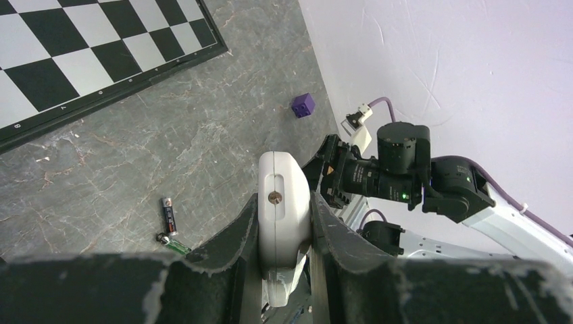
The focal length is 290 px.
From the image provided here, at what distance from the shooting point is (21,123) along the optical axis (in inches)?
8.51

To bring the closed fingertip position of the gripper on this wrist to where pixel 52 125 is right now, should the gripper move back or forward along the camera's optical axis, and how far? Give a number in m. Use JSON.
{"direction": "forward", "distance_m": 0.083}

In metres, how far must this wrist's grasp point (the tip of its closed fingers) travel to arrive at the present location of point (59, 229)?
0.214

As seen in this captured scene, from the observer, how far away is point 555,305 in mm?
31

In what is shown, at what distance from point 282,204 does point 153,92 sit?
0.294 m

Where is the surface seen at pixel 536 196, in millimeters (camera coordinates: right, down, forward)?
(575, 78, 675)

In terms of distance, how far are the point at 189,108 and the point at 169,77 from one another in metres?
0.043

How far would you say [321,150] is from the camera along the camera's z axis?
47.4 centimetres

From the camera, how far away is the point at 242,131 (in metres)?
0.460

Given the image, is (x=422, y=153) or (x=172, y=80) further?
(x=422, y=153)

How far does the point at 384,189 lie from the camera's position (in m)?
0.436

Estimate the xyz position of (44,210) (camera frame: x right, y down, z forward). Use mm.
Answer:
(-200, 38, 234)

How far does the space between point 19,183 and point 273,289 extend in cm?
23.2

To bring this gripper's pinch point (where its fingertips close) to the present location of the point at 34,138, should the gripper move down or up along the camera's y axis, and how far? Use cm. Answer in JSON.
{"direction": "up", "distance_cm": 3.7}

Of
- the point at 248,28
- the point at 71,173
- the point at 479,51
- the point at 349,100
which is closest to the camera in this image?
the point at 71,173

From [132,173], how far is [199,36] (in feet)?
0.672

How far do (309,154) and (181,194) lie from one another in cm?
33.9

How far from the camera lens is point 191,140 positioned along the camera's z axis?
0.371m

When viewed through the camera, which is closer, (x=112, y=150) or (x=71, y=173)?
(x=71, y=173)

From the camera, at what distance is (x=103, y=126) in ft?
0.929

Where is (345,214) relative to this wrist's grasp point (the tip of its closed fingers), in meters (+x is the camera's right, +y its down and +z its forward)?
(0.138, 0.112, 0.581)

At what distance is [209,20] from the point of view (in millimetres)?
409

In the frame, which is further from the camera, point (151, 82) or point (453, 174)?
point (453, 174)

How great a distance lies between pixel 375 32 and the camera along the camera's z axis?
713 millimetres

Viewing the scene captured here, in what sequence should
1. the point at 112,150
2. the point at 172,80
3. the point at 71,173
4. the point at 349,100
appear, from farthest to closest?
the point at 349,100 → the point at 172,80 → the point at 112,150 → the point at 71,173

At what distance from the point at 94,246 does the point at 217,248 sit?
241mm

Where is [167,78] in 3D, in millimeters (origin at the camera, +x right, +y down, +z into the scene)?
(-151, -104, 357)
